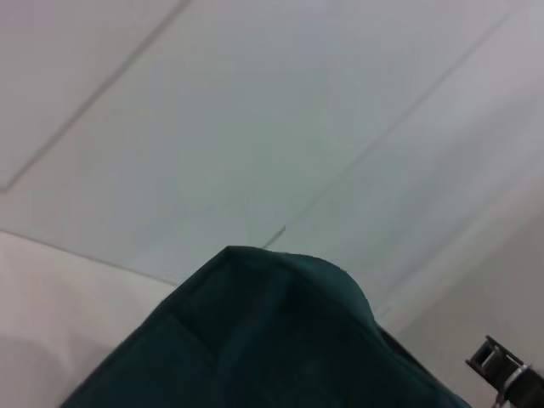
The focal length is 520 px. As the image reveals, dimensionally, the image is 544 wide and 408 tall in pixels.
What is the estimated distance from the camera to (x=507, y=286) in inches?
59.41

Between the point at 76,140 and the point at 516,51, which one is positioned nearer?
the point at 76,140

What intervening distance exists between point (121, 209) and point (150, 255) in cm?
10.0

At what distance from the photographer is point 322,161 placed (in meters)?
0.645

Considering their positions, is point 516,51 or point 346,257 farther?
point 346,257

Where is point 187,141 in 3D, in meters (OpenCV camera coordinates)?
(-0.075, -0.062, 0.492)

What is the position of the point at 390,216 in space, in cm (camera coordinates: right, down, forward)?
(21.3, 1.7, 89.0)

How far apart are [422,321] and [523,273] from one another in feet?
1.038

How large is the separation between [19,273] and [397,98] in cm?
45.7

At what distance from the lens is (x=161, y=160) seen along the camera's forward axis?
492 millimetres

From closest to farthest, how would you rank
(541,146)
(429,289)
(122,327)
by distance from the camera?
(122,327) → (541,146) → (429,289)

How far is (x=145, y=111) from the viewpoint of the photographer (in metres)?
0.441

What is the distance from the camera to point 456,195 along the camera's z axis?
1.003 meters

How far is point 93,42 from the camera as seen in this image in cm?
37.1

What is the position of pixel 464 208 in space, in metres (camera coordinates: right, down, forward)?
(0.415, 0.004, 1.092)

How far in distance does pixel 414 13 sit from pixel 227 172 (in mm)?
255

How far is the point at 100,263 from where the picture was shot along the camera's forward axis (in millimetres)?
560

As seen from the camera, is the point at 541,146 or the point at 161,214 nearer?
the point at 161,214

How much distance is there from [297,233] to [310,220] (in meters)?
0.028

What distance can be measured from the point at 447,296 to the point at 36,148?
137.2cm

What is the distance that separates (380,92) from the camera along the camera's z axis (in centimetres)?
60.6

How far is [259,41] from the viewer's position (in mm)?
451

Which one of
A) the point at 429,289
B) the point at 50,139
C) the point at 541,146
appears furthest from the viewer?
the point at 429,289
